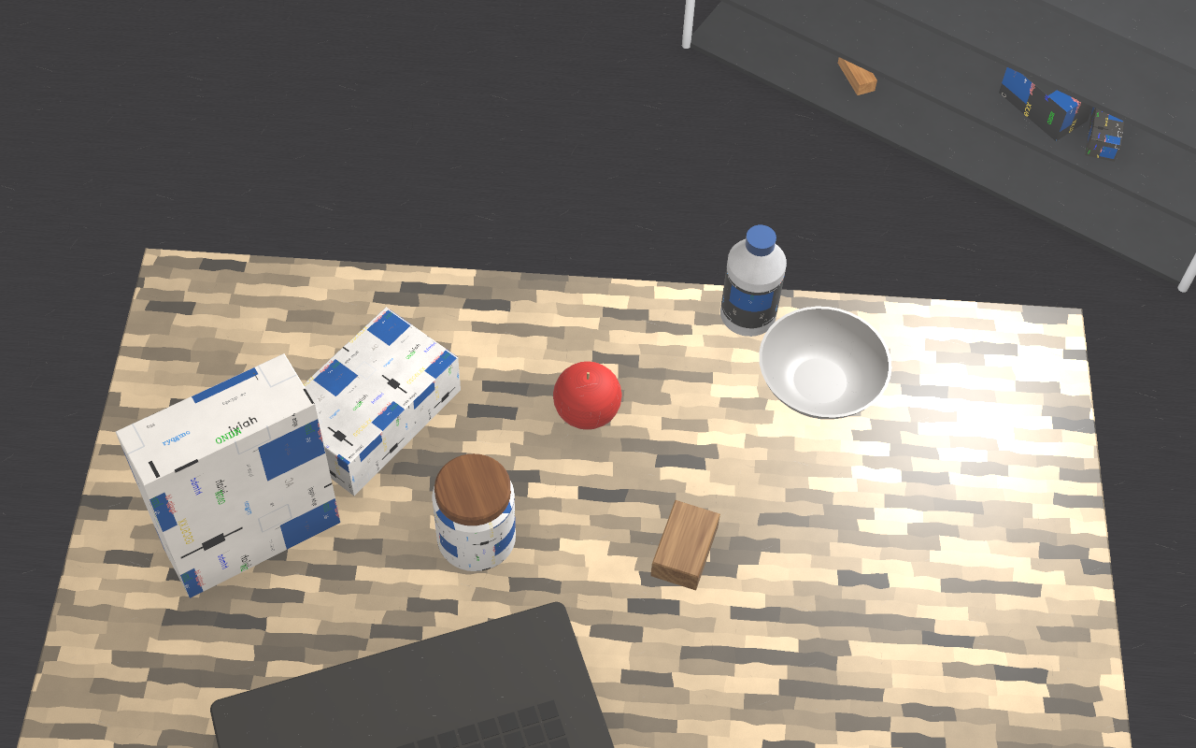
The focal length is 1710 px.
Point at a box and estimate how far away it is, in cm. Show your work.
Location: (379, 395)
Endpoints: (333, 356), (413, 437)
Apparent size = √((413 − 333)² + (437 − 356)²) = 114 px
Physical size ≈ 11.4 cm
Depth = focal length × physical size ÷ apparent size = 1710 × 11.4 ÷ 114 = 171.0 cm
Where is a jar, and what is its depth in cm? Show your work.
Location: (474, 512)
Endpoints: (434, 513), (514, 511)
Apparent size = √((514 − 434)² + (513 − 511)²) = 80 px
Physical size ≈ 7.5 cm
Depth = focal length × physical size ÷ apparent size = 1710 × 7.5 ÷ 80 = 160.3 cm
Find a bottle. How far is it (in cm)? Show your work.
Location: (753, 282)
Endpoints: (725, 275), (781, 285)
Apparent size = √((781 − 725)² + (285 − 275)²) = 57 px
Physical size ≈ 5.8 cm
Depth = focal length × physical size ÷ apparent size = 1710 × 5.8 ÷ 57 = 174.0 cm
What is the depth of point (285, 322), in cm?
180.6
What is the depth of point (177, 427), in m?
1.475
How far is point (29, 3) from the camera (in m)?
2.877
